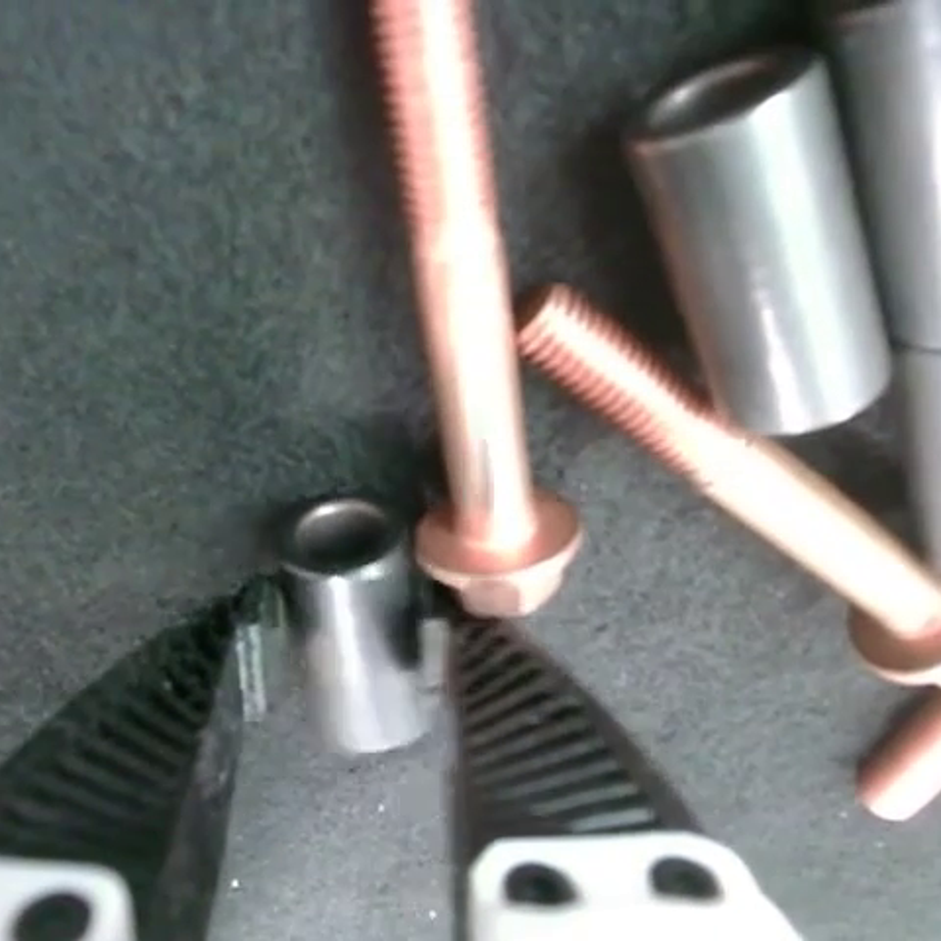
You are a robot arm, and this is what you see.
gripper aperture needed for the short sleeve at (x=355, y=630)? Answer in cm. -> 2.0 cm
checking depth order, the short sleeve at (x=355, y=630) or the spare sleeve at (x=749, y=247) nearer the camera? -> the spare sleeve
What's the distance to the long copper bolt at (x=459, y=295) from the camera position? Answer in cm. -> 9.6 cm
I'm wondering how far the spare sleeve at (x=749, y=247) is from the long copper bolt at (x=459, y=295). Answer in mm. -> 29 mm
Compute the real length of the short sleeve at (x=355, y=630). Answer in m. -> 0.037 m
